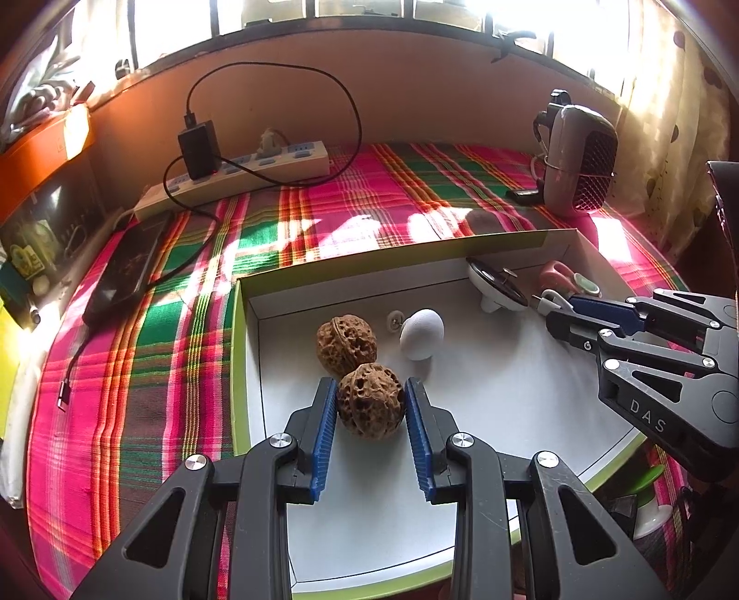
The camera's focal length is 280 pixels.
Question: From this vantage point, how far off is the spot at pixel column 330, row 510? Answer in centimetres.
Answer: Around 9.8 centimetres.

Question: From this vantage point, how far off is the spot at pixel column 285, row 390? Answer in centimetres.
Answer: Around 13.4 centimetres.

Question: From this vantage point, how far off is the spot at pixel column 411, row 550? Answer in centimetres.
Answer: Around 8.6 centimetres.

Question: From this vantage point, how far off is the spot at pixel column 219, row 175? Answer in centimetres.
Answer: Around 27.1 centimetres.

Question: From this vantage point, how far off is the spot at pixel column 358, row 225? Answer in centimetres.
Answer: Around 22.4 centimetres.

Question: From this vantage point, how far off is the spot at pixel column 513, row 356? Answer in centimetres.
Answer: Around 14.6 centimetres.

